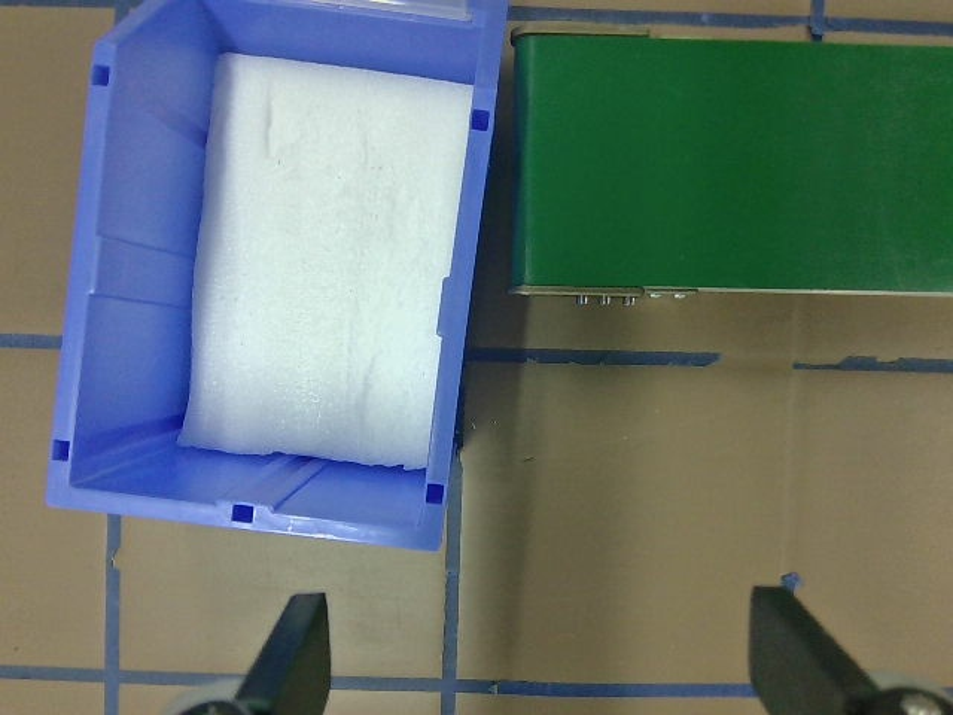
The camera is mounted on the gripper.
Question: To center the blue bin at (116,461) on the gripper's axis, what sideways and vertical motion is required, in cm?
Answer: left by 21.8 / down by 2.5

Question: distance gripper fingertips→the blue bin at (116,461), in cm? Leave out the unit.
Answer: 31.4

